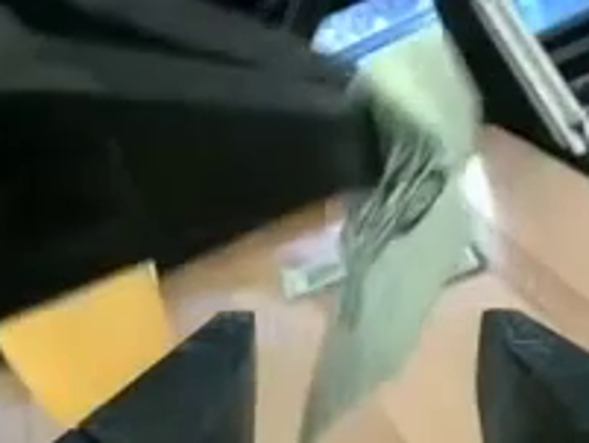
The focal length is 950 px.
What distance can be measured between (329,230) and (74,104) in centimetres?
54.0

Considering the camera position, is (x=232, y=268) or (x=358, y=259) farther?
(x=232, y=268)

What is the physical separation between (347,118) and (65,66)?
44 millimetres

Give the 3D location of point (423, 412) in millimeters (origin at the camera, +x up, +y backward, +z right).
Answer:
(-92, -461, 62)

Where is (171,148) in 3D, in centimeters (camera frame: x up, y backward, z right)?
(1.1, -13.6, -1.8)

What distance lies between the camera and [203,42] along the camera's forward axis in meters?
0.142

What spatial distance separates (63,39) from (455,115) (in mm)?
64

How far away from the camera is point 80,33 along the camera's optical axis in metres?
0.155

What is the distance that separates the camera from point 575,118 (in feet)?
2.082

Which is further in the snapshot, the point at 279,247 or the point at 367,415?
the point at 279,247

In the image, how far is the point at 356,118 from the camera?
0.127m

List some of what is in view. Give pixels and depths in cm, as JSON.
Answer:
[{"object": "sachet", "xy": [394, 236], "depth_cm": 12.7}]

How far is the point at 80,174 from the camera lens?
144 millimetres

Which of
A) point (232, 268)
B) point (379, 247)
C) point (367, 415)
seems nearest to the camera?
point (379, 247)

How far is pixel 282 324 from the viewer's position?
579mm

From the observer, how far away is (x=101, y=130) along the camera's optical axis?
13.7 cm

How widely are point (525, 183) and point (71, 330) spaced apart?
312 millimetres

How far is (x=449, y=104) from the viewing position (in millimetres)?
122
